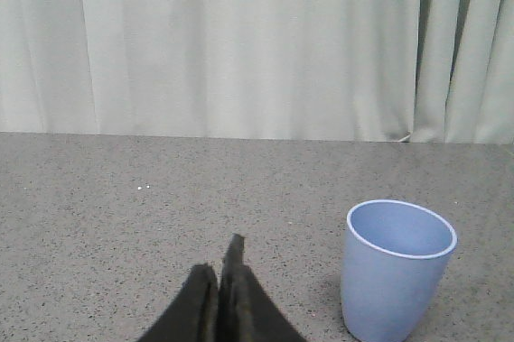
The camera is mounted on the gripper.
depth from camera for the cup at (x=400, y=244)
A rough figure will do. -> 0.38 m.
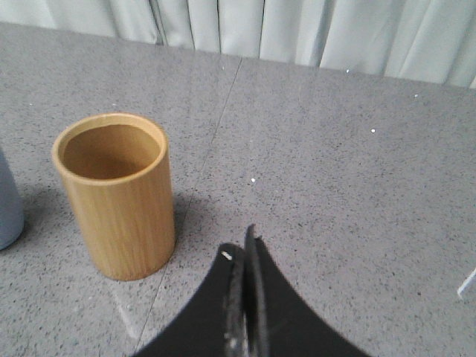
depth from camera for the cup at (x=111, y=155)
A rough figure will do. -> 0.31 m.
